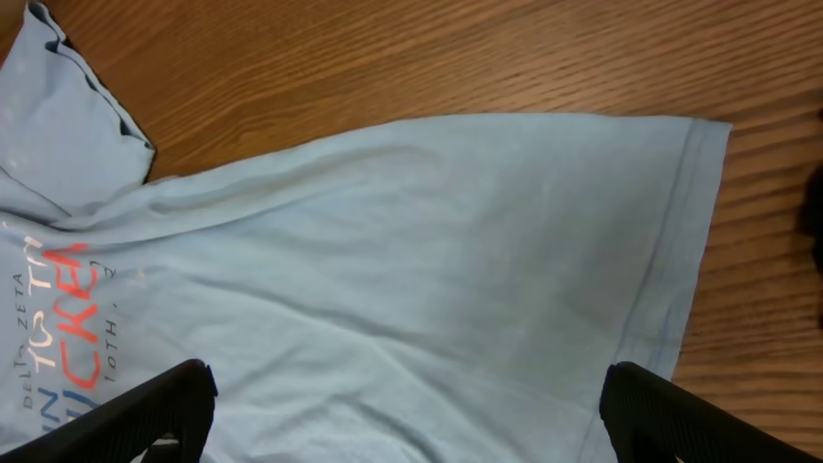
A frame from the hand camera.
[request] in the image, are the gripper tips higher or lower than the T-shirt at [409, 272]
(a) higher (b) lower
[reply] b
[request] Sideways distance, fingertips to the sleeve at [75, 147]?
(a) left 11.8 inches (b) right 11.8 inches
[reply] a
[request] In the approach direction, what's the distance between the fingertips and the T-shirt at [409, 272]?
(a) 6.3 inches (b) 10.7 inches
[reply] a
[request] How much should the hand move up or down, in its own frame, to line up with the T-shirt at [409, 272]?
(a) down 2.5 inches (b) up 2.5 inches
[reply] a
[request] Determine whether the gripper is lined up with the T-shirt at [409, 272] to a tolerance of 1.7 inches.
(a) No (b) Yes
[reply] a
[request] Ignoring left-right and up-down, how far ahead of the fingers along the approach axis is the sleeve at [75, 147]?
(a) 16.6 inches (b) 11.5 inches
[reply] b
